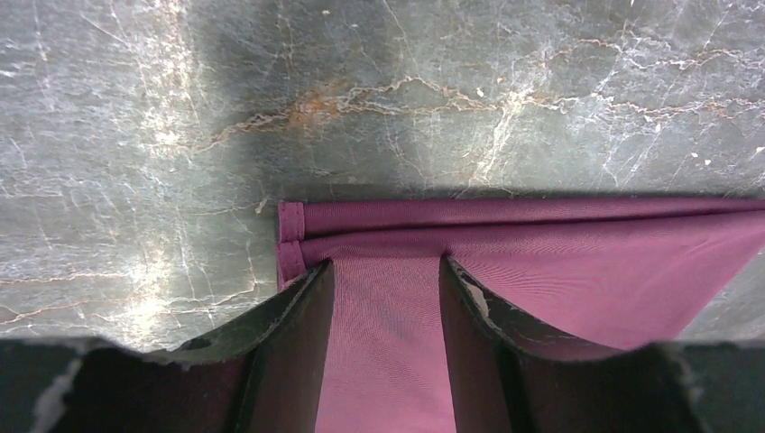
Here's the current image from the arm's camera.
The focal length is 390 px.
remaining fingertip advance to the cloth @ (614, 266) = 2.2 cm.
the cloth left or right of hand = Right.
